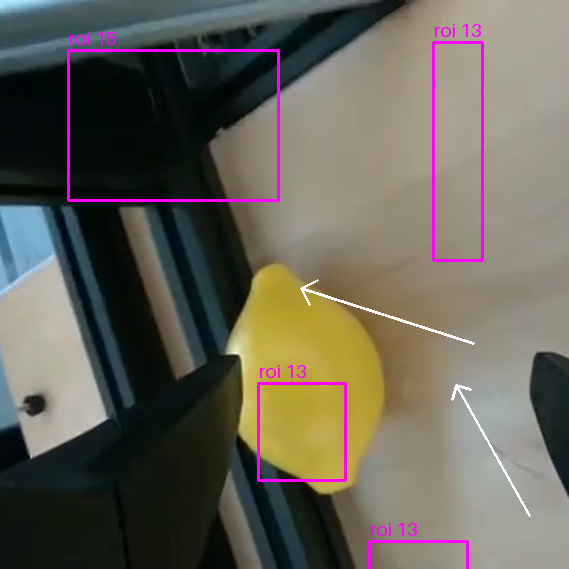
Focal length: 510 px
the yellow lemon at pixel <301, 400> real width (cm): 5
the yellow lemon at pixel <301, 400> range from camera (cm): 13
